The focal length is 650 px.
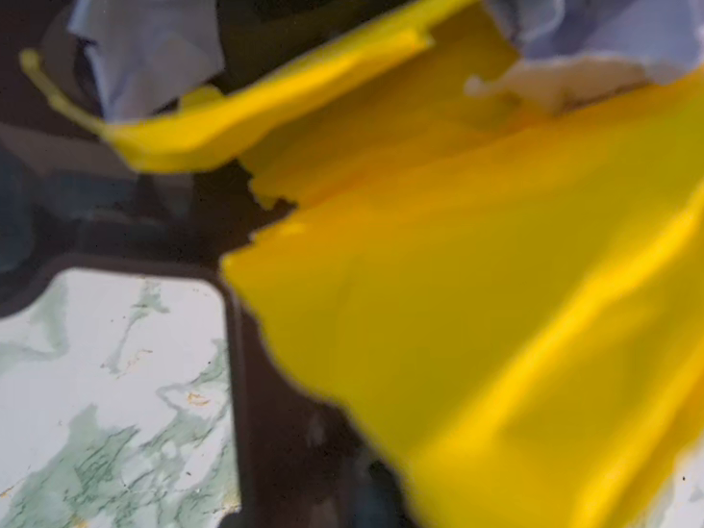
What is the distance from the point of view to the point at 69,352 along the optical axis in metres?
0.363

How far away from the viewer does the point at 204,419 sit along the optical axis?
381 mm

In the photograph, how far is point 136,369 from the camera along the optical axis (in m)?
0.372

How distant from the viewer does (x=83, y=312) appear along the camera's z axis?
36.5 cm

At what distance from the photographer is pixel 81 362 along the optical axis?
365 mm

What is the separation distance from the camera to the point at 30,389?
358mm
